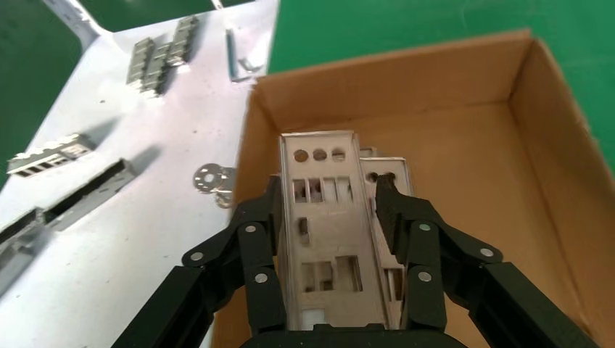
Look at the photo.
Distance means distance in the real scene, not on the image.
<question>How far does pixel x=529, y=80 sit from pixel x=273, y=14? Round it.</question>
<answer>I get 45 cm.</answer>
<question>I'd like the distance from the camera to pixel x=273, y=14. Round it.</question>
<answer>54 cm or so.</answer>
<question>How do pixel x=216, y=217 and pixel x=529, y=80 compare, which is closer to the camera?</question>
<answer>Going with pixel x=529, y=80.</answer>
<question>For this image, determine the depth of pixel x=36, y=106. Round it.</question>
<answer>Depth: 57 cm.</answer>
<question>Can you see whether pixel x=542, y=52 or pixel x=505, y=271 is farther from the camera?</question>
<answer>Looks like pixel x=542, y=52.</answer>
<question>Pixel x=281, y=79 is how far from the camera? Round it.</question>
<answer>22 cm from the camera.</answer>
